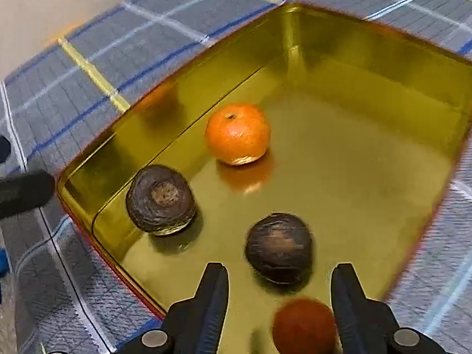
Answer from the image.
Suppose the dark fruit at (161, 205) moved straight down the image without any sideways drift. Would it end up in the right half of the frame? no
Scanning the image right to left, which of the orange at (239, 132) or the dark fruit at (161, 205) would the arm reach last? the dark fruit
